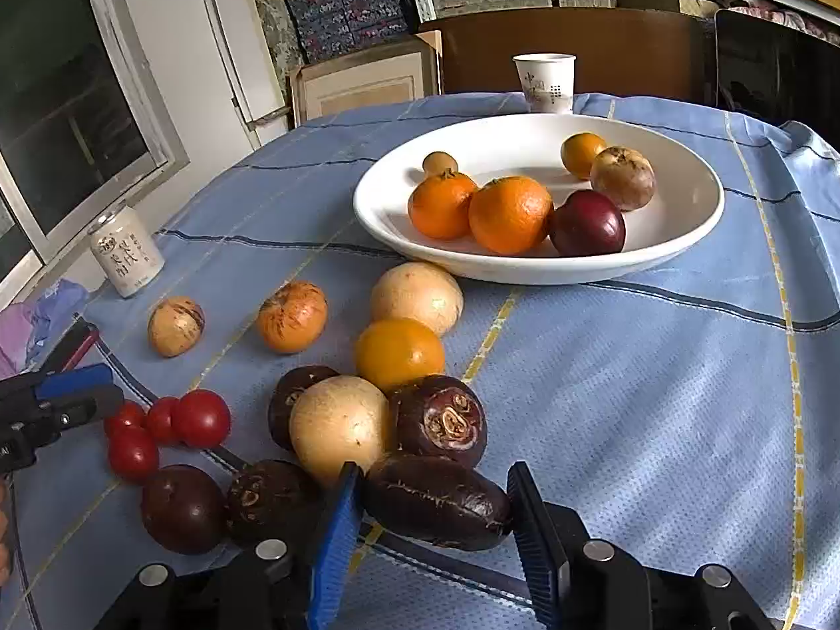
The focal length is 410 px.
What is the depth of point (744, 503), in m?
0.119
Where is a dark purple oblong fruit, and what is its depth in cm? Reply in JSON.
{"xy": [438, 508], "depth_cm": 9.6}
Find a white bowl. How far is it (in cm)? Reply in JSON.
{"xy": [535, 272], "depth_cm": 18.1}
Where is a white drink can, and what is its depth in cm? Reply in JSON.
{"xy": [126, 252], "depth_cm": 31.5}
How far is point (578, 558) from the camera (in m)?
0.073
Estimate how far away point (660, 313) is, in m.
0.190
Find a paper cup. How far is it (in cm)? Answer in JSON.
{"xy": [545, 82], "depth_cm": 37.1}
